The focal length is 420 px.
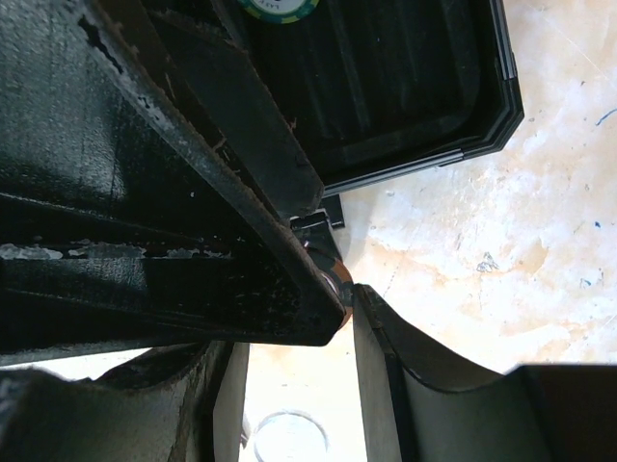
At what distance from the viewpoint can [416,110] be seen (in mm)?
207

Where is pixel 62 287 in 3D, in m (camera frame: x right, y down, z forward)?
(-0.046, 0.011, 0.079)

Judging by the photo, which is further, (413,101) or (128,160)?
(413,101)

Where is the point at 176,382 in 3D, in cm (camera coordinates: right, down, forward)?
(-2.0, 2.3, 6.3)

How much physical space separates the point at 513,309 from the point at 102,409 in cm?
24.6

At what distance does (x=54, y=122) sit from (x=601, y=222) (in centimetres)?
25.5

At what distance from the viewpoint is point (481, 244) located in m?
0.23

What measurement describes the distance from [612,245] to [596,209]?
24 mm

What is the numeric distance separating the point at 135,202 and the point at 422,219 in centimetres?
18.8

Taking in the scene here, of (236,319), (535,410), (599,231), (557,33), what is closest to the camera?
(535,410)

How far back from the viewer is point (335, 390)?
270 mm

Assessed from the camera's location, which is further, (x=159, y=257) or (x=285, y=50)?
(x=285, y=50)

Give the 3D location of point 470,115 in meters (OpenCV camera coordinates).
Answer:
(0.071, -0.050, 0.180)

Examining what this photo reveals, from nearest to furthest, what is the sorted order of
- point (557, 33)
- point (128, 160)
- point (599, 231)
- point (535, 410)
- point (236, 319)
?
1. point (535, 410)
2. point (128, 160)
3. point (236, 319)
4. point (557, 33)
5. point (599, 231)

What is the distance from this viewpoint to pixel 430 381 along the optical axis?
6.3 cm

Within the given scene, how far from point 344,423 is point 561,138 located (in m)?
0.22

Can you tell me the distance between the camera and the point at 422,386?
0.189ft

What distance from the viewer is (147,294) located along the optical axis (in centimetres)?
8.2

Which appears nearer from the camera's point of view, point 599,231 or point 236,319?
point 236,319

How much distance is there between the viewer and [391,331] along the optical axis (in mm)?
96

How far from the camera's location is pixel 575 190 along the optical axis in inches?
8.66

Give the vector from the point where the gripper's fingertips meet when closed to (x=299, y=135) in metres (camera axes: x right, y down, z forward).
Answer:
(-0.004, -0.072, 0.072)

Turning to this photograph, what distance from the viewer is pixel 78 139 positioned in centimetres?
6.3

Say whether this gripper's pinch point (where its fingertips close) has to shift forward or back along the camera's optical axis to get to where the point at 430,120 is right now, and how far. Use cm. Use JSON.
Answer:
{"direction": "forward", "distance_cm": 3.5}

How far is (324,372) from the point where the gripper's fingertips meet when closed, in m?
0.14

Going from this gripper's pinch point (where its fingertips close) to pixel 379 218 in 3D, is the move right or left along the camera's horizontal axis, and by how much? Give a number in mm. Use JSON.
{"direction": "right", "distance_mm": 41}
